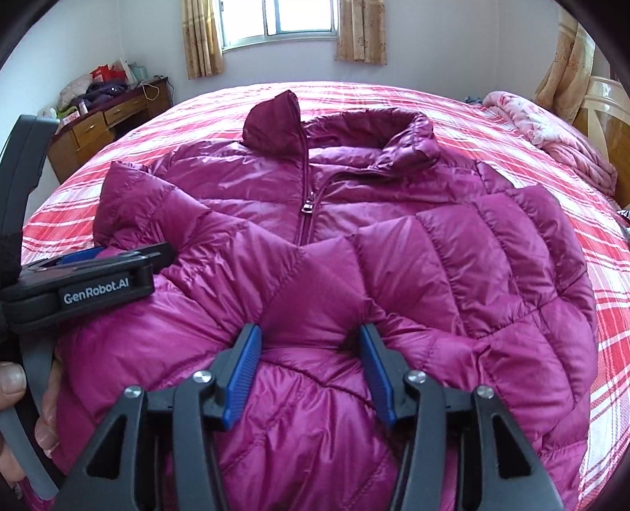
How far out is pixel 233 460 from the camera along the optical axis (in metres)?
0.07

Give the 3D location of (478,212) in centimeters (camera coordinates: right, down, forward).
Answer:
(11.6, -3.1, 14.4)

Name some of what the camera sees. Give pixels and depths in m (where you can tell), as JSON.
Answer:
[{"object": "bed", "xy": [609, 300]}, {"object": "cluttered desk", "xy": [97, 116]}, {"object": "window", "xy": [279, 16]}, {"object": "jacket", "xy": [393, 243], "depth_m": 0.138}, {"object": "pink blanket", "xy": [553, 136]}]

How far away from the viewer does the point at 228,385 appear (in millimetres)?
70

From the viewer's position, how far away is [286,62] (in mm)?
1466

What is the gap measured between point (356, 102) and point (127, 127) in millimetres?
1987

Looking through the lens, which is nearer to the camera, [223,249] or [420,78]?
[223,249]

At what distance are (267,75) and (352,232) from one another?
2.05 m

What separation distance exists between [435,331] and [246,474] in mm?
104

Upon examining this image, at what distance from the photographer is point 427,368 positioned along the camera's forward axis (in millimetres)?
88

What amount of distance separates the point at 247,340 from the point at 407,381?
6.6 centimetres

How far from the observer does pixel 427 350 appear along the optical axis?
0.09m

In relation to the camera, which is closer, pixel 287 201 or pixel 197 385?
pixel 197 385

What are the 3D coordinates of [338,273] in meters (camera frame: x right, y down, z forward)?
(0.012, 0.009, 0.125)

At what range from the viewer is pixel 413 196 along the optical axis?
17.1 cm

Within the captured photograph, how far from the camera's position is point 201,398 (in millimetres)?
62

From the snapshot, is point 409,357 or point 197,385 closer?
point 197,385

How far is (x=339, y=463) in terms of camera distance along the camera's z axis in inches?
2.61
